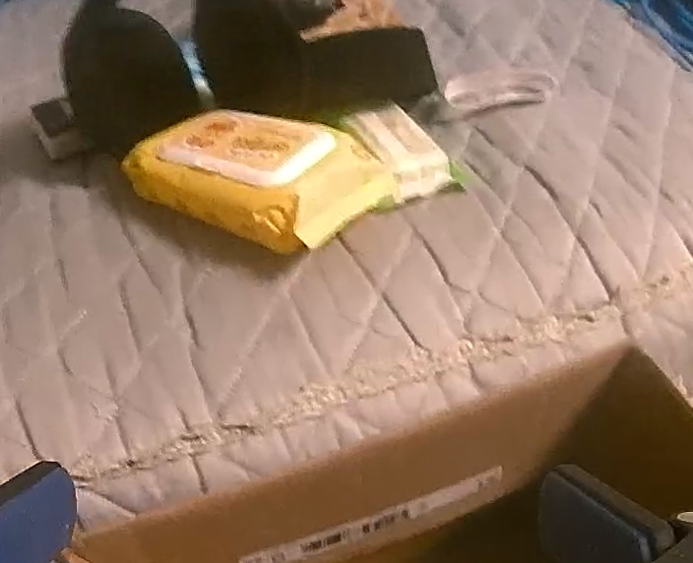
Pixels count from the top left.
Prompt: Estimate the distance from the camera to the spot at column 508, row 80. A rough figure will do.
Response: 51 cm

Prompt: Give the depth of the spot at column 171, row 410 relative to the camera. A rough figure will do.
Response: 32 cm

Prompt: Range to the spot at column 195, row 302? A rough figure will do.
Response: 35 cm

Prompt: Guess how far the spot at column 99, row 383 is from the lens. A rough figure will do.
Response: 32 cm

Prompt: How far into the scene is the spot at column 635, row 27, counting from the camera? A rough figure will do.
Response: 63 cm

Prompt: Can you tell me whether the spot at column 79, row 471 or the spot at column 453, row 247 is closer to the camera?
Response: The spot at column 79, row 471

